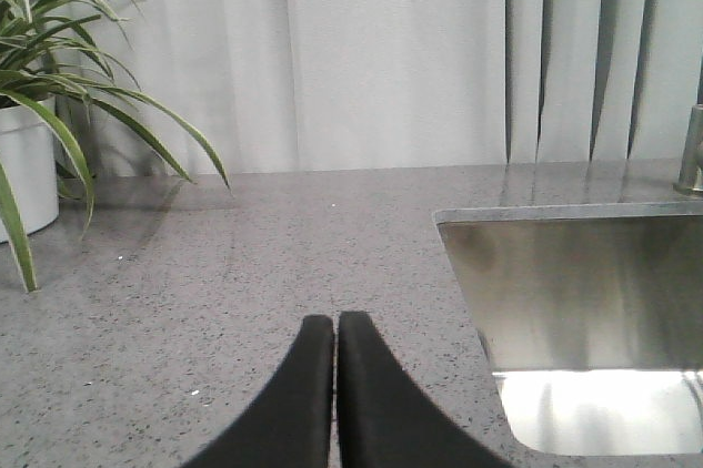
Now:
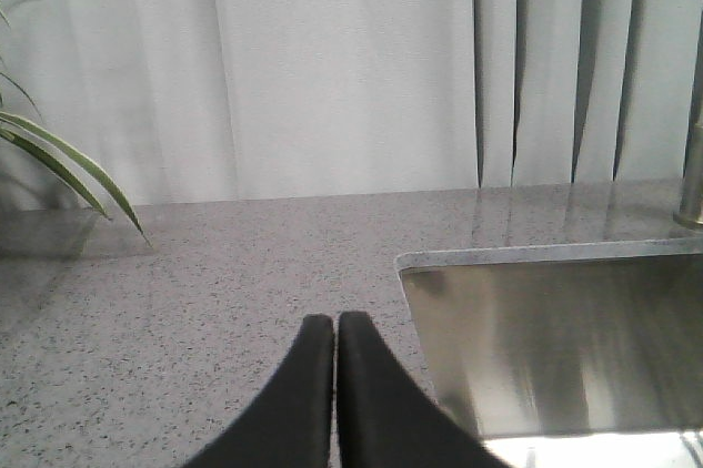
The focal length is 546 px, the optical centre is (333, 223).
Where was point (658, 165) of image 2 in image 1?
[668, 147]
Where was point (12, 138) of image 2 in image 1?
[118, 113]
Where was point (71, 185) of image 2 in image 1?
[162, 156]
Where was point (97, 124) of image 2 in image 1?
[184, 105]
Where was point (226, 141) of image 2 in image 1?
[290, 120]
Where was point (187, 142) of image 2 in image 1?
[258, 121]
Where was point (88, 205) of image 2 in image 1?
[175, 173]
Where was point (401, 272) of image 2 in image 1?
[438, 225]
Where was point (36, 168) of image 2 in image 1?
[133, 141]
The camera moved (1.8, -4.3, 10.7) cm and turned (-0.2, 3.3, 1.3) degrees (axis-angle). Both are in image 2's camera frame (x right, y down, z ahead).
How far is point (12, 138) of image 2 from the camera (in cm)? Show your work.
Match in image 1: (118, 113)
Lens distortion: small
With the camera's turn undone = (118, 113) rotated by (0.2, -3.3, -1.3) degrees = (78, 114)
Disparity in x = 78 − 12 = 66 px
Pixels from centre = 78 − 333 = -255 px
Depth = (focal length × move right − pixels from centre × move ahead) / disparity = (546 × 1.8 − (-255) × 10.7) / 66 = (982.8 − (-2728.5)) / 66 = 3711.3 / 66 = 56.2 cm
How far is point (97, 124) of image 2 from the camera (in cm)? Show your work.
Match in image 1: (184, 105)
Lens distortion: small
With the camera's turn undone = (184, 105) rotated by (0.2, -3.3, -1.3) degrees = (147, 105)
Disparity in x = 147 − 97 = 50 px
Pixels from centre = 147 − 333 = -186 px
Depth = (focal length × move right − pixels from centre × move ahead) / disparity = (546 × 1.8 − (-186) × 10.7) / 50 = (982.8 − (-1990.2)) / 50 = 2973 / 50 = 59.5 cm
